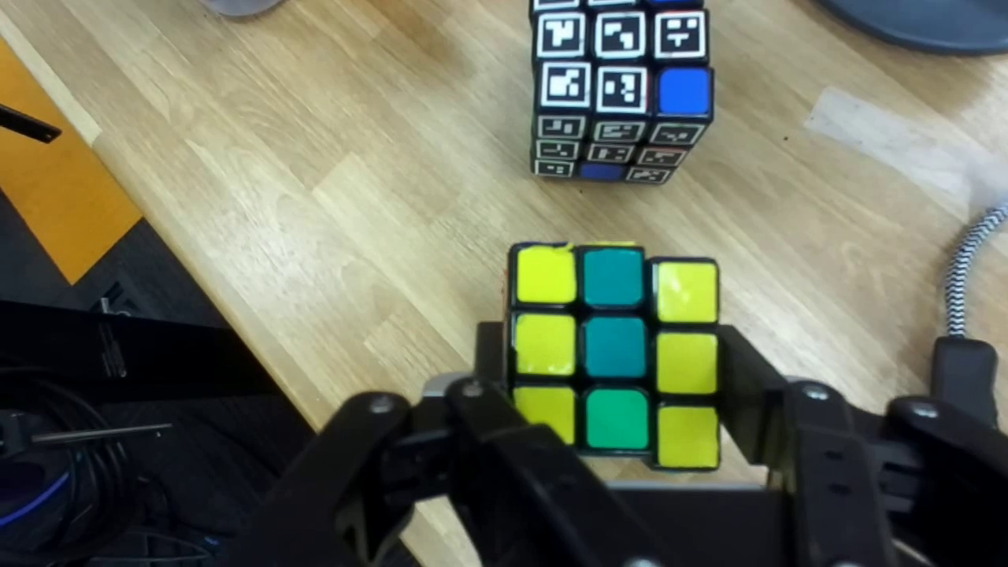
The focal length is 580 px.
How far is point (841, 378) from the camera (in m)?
0.211
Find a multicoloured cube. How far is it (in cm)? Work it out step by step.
Position in the image: (610, 320)
Edges: (612, 242), (612, 454)
Apparent size = 454 - 242 = 212 px
Actual size ≈ 5.6 cm
Distance = focal length * actual size / apparent size = 580 * 5.6 / 212 = 15.3 cm
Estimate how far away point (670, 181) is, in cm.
22.9
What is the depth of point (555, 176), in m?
0.232
